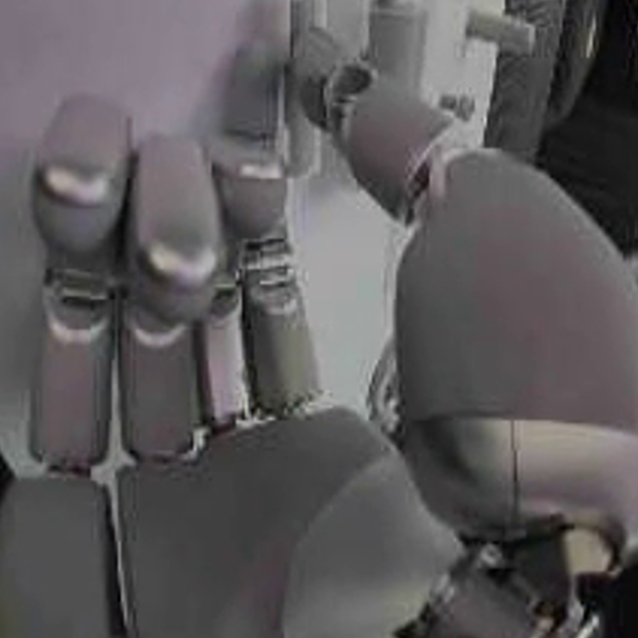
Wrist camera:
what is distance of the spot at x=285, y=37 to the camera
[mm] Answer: Roughly 124 mm.
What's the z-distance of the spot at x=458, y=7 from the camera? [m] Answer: 0.200 m or so.
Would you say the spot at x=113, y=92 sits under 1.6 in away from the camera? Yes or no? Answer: No.
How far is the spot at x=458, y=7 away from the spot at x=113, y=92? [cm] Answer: Estimated: 20.5 cm.
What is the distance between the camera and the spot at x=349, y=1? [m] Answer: Depth: 0.139 m.
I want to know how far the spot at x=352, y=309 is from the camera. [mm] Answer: About 246 mm from the camera.
